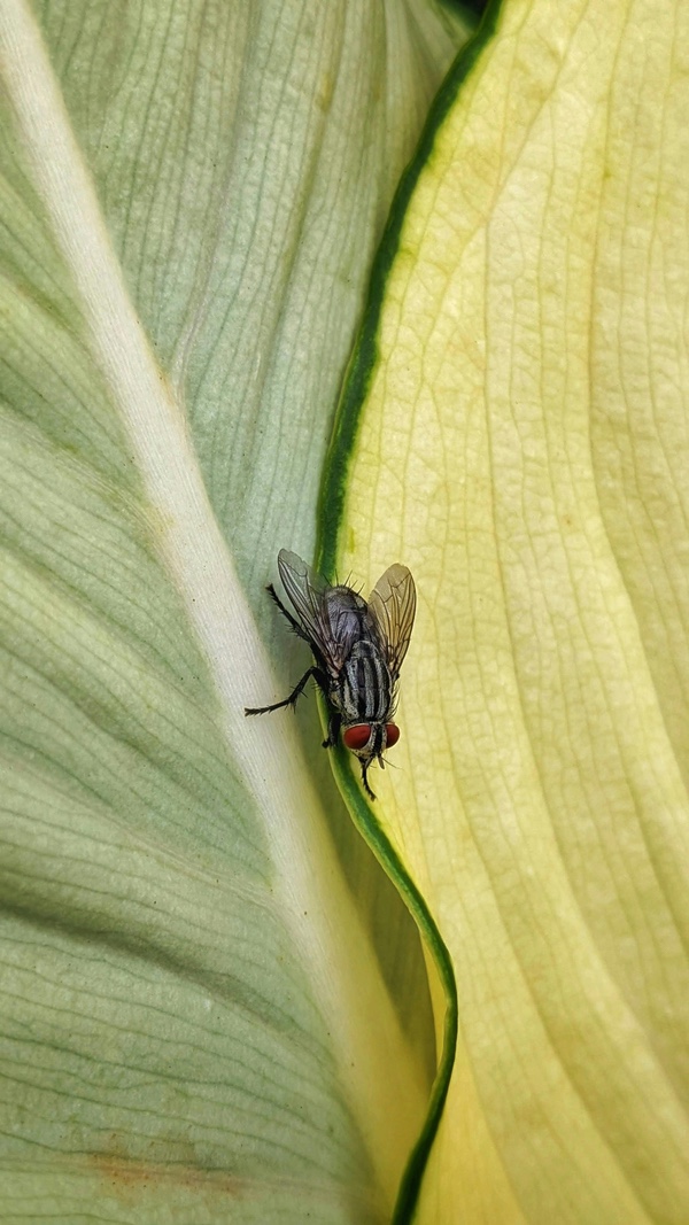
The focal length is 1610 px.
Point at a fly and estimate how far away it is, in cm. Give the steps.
Pixel: (349, 652)
Edge pixels: (295, 553), (374, 799)
Apparent size = √((374 − 295)² + (799 − 553)²) = 258 px
Physical size ≈ 1.4 cm
Distance from the camera = focal length × physical size ÷ apparent size = 1610 × 1.4 ÷ 258 = 8.7 cm
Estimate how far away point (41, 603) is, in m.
0.07
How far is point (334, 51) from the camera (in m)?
0.09
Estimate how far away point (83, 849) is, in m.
0.07
